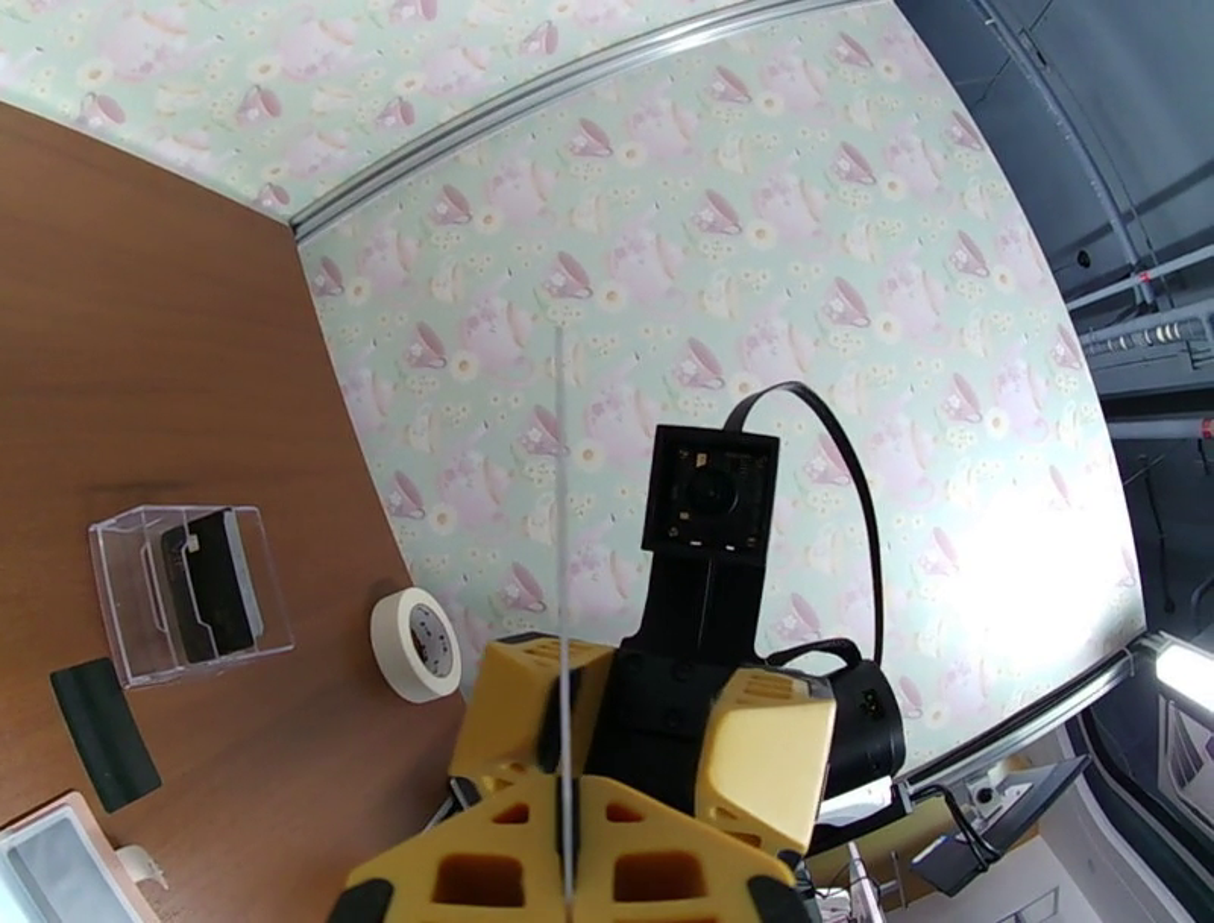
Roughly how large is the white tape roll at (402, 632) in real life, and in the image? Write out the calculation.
Real size ≈ 11.0 cm
Edge pixels: (397, 592), (433, 699)
Size in the image = √((433 − 397)² + (699 − 592)²) = 113 px
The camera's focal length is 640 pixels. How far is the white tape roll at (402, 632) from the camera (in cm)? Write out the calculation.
Distance from the camera = focal length × real size ÷ size in the image = 640 × 11.0 ÷ 113 = 62.3 cm
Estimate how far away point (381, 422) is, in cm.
78.9
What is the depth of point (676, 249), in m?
0.729
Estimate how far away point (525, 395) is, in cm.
76.3
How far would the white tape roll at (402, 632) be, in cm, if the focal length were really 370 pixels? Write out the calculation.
Distance from the camera = focal length × real size ÷ size in the image = 370 × 11.0 ÷ 113 = 36.0 cm
